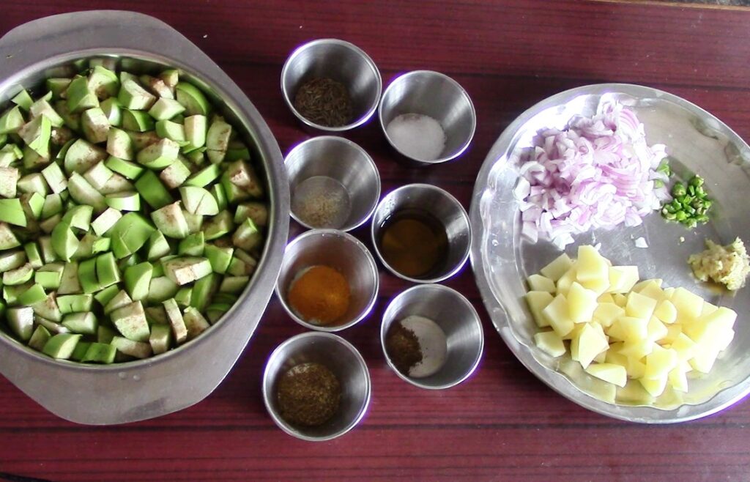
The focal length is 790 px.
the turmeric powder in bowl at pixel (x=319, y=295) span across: 37 mm.
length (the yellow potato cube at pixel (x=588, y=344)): 24 mm.
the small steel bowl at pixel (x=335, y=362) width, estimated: 62 mm.
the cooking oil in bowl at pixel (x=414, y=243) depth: 491 mm.
